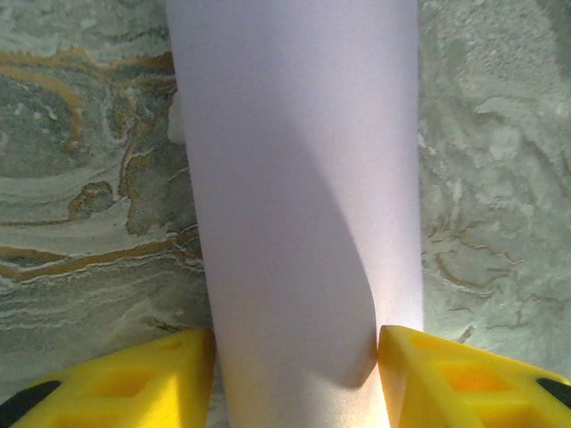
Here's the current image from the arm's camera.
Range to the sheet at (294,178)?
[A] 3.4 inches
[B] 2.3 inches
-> A
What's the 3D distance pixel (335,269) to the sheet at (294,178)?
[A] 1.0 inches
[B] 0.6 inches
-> A
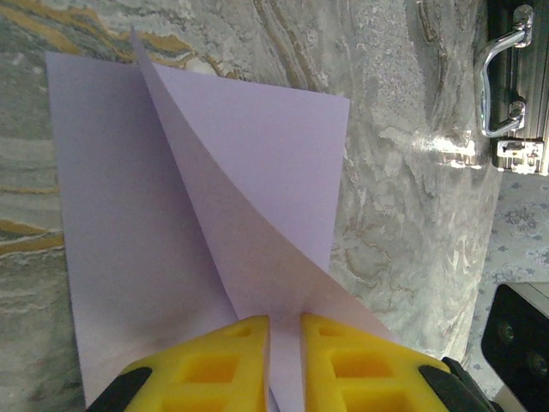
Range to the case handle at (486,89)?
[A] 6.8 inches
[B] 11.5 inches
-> B
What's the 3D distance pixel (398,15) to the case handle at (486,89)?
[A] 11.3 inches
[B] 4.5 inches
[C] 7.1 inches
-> C
